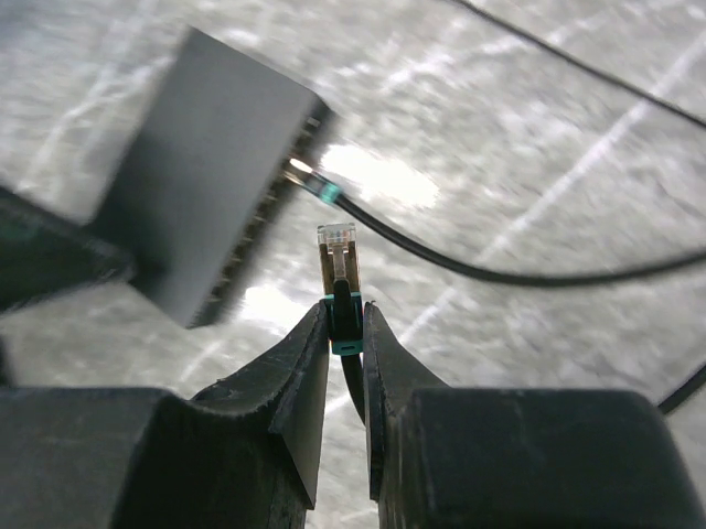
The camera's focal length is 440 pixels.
From the camera, the spot at (254, 51) is more distant than the spot at (520, 359) by 4.5 centimetres.
From the spot at (254, 51) to the spot at (189, 355) it is 20.4 centimetres.
A string stretched from the spot at (619, 149) to the spot at (650, 330) would measure 9.5 centimetres.
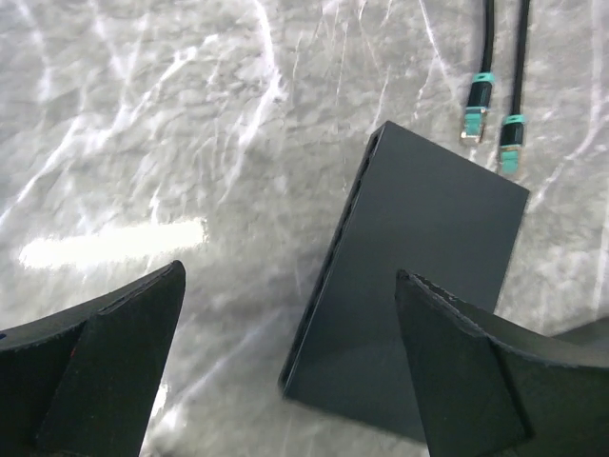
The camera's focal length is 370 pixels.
From the spot at (139, 304) to the spot at (573, 161) it is 29.2 centimetres.
A string stretched from the spot at (165, 340) to the spot at (462, 297) would measure 15.8 centimetres.
